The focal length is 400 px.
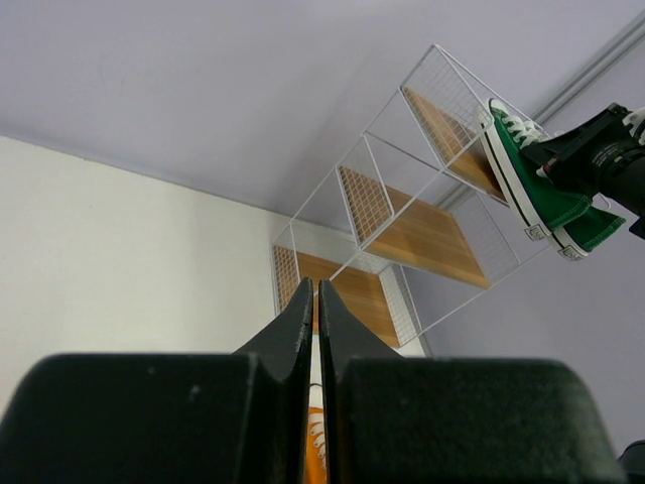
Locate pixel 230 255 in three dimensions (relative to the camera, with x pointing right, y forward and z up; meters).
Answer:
(-0.176, 0.747, -0.021)

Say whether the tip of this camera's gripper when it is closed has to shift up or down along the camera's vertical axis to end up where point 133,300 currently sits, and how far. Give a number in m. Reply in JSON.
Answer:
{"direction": "down", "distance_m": 0.066}

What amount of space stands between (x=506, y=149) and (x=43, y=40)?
645 mm

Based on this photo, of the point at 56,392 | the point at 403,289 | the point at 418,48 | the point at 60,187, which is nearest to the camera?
the point at 56,392

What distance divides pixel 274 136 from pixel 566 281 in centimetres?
65.1

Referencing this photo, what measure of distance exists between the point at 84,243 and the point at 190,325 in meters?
0.201

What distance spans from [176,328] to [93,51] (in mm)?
424

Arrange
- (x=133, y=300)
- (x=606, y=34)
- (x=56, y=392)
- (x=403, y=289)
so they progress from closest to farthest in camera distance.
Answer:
(x=56, y=392) < (x=133, y=300) < (x=606, y=34) < (x=403, y=289)

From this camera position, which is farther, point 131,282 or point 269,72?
point 269,72

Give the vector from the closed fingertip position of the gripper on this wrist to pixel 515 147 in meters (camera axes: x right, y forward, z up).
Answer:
(0.250, 0.356, 0.142)

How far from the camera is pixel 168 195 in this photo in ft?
2.458

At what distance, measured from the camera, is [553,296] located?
0.804 m

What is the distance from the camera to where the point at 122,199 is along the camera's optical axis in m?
0.680

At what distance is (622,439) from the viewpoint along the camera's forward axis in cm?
67.3

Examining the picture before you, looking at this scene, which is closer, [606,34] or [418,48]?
[418,48]

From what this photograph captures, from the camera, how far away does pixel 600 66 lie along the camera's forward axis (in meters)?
0.786

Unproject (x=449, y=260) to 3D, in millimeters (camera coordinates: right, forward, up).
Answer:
(220, 686, -28)

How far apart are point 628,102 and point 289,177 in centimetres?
68.1

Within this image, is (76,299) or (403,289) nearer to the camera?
(76,299)

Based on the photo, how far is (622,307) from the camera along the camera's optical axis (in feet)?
2.322

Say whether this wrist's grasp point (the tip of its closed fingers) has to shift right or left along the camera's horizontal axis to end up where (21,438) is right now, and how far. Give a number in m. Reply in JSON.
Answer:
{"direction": "left", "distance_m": 0.020}

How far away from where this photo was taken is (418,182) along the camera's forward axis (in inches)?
38.12

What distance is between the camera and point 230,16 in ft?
1.908

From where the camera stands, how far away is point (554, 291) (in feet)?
2.643

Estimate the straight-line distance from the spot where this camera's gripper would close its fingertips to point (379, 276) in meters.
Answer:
0.848

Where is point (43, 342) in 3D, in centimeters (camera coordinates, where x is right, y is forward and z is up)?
(-34.4, 48.0, -12.0)

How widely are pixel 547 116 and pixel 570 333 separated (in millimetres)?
467
